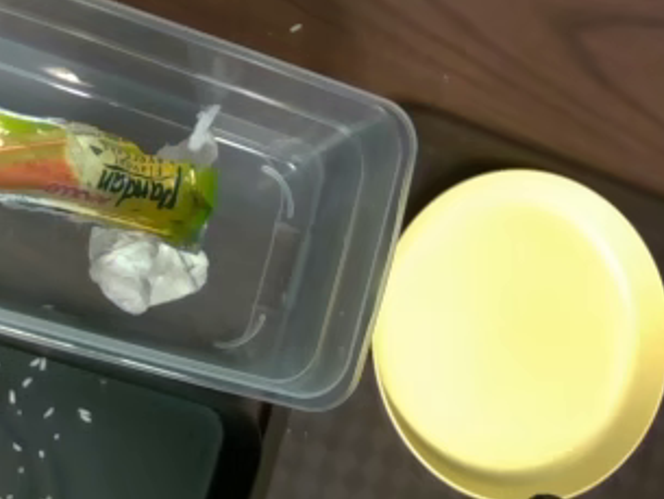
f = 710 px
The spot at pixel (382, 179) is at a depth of 31 centimetres.
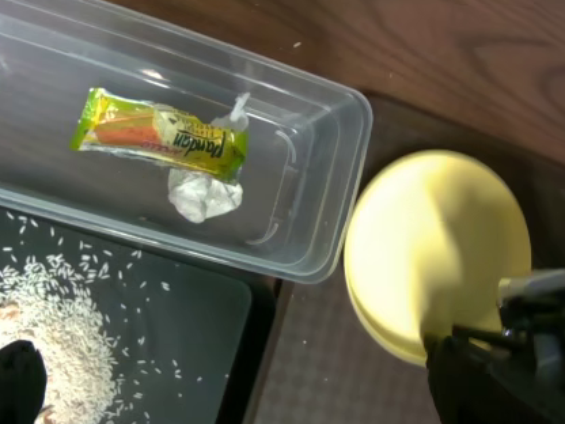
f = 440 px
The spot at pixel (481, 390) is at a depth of 8 centimetres.
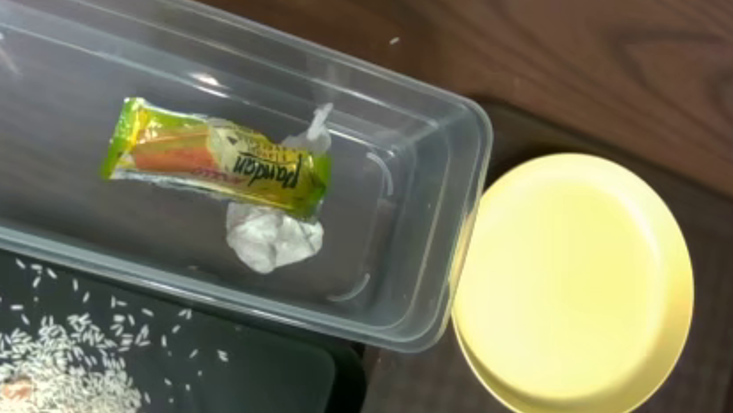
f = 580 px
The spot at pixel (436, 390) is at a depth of 39 centimetres.
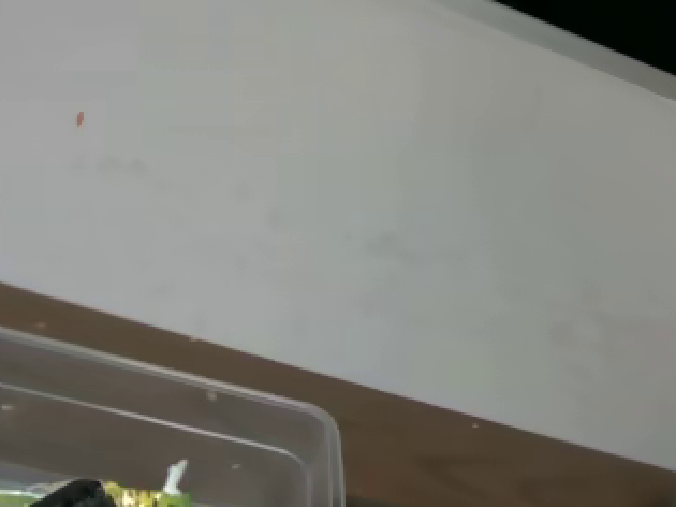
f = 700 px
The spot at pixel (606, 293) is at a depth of 66 centimetres.
